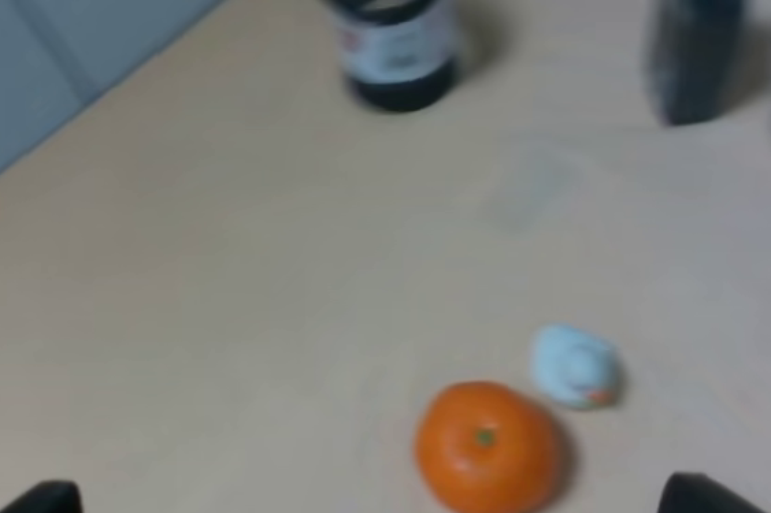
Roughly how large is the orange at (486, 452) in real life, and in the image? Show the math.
Actual size ≈ 8.0 cm
Edges: (423, 418), (556, 490)
Size in pixels = sqrt((556 - 423)^2 + (490 - 418)^2) = 151 px
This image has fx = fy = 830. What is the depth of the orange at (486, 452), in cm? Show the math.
Distance from the camera = focal length * actual size / size in pixels = 830 * 8.0 / 151 = 44.0 cm
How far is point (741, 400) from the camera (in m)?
0.46
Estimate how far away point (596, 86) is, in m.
0.57
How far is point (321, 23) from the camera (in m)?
0.64
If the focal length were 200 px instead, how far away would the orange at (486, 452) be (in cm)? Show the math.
Distance from the camera = focal length * actual size / size in pixels = 200 * 8.0 / 151 = 10.6 cm
